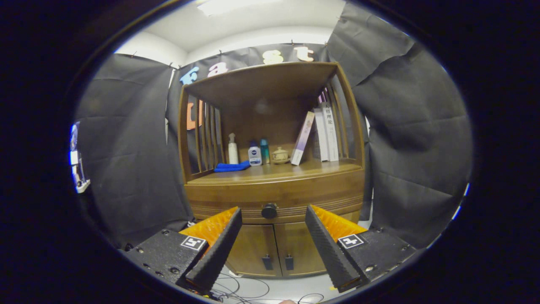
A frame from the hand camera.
Question: distance from camera to the little lidded ceramic pot at pixel (280, 155), in millimetres? Return JSON.
Answer: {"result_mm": 605}

Question: How far off is the brown wooden cabinet at pixel (274, 185) from whoever took this picture, in millimetres? Return JSON.
Answer: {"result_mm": 332}

Question: Say whether the surface at (376, 105) sits closer to the lens than the folded blue cloth at pixel (230, 167) does. Return JSON.
Answer: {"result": false}

Question: How far is the white spray bottle at pixel (233, 148) from where the picture was taken, in millimetres? Return JSON.
Answer: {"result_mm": 647}

